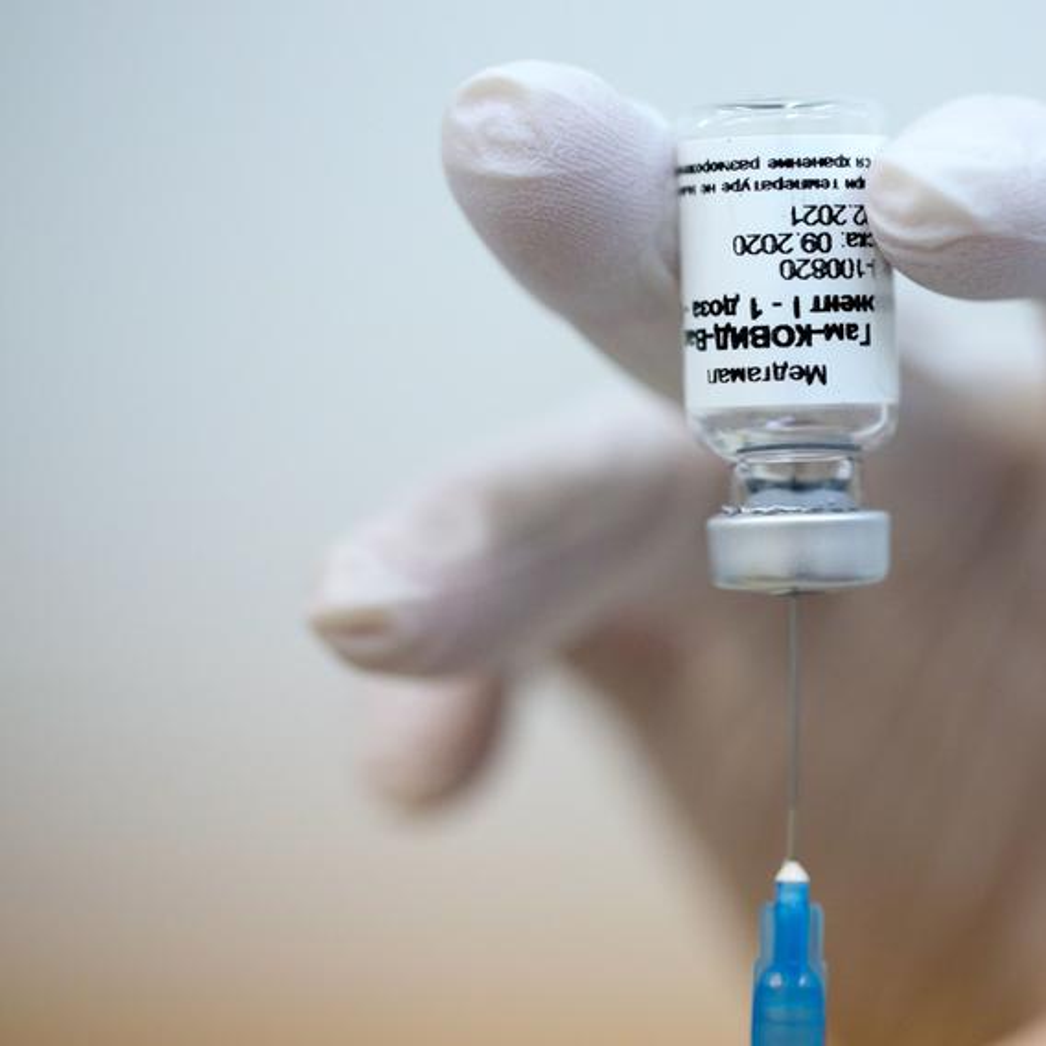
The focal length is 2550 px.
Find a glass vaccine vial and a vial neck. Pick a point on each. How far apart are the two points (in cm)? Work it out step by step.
Glass vaccine vial: pixel (787, 337), depth ≈ 17.8 cm
Vial neck: pixel (796, 481), depth ≈ 18.6 cm
Offset in the image plane ≈ 1.0 cm
Depth offset = 18.6 − 17.8 = 0.8 cm
Distance = √(offset in the image plane² + depth offset²) = √(1.0² + 0.8²) = 1.3 cm
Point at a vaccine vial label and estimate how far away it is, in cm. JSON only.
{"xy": [783, 275], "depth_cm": 17.8}
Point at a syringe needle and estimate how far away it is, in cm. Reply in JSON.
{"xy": [794, 726], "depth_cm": 19.2}
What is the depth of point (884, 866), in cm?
26.0
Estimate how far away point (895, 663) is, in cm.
25.0
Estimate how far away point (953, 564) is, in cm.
24.5
